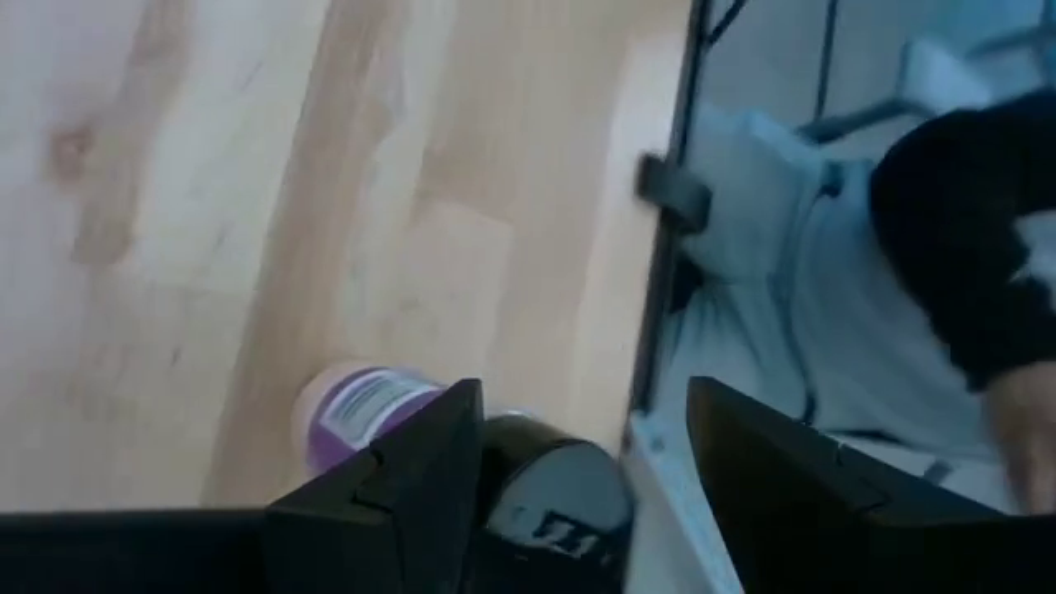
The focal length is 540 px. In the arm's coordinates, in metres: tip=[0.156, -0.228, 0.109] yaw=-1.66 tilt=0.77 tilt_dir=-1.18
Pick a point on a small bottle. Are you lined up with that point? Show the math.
Small bottle: at (360, 396)
Spot straight below the gripper: (360, 350)
Error right in the image ≈ -0.013 m
Error up in the image ≈ -0.011 m
Image right, in the arm's axes = (cos(yaw), sin(yaw)) = (cos(-1.66), sin(-1.66)) = (-0.089, -0.996)
Image up, in the arm's axes = (-sin(yaw), cos(yaw)) = (0.996, -0.089)
Move = error right · image right + error up · image up = -0.013 · (-0.089, -0.996) + (-0.011) · (0.996, -0.089) = (-0.010, 0.014) m
New position = tip + move = (0.156, -0.228) + (-0.010, 0.014) = (0.146, -0.214) m
Distance to move = √((-0.010)² + 0.014²) = 0.017 m
Lined up (within 0.02 m)? 0.017 < 0.02, so yes
